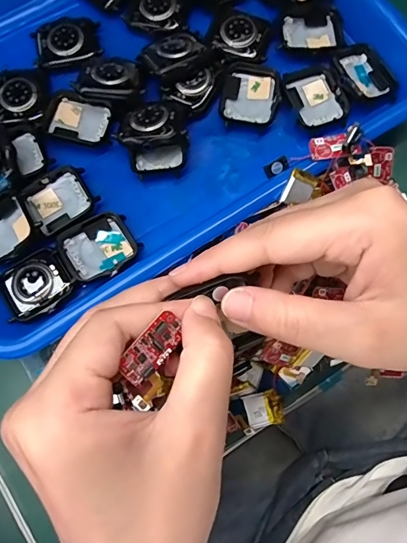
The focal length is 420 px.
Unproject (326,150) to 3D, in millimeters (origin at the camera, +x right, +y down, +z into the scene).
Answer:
(73, -71, 248)

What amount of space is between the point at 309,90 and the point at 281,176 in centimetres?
7.7

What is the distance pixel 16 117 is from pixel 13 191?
0.056m

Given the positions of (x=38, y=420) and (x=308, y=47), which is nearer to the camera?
(x=38, y=420)

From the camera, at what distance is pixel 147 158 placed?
277mm

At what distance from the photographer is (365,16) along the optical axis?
0.287 meters

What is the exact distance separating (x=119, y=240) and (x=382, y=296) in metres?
0.165

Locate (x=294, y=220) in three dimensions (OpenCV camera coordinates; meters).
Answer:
(0.033, -0.019, 0.153)

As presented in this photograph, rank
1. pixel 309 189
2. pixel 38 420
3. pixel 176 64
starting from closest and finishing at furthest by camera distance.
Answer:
1. pixel 38 420
2. pixel 309 189
3. pixel 176 64

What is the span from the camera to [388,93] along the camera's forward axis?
284mm

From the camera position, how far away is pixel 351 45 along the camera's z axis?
292 millimetres

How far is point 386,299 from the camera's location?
152 millimetres

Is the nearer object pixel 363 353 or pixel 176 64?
pixel 363 353

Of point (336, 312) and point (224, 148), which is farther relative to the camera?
point (224, 148)

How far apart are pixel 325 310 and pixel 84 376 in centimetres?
8.8

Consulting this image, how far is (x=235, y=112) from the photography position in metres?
0.282

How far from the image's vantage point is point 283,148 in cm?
27.8

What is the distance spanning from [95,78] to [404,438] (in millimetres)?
387

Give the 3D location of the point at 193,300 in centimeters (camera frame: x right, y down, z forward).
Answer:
(-0.4, 1.1, 16.5)

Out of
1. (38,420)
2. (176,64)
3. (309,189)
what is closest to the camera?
(38,420)

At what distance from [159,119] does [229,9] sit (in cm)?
10.2

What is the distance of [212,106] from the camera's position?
0.915ft

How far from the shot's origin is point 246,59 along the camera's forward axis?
288 millimetres
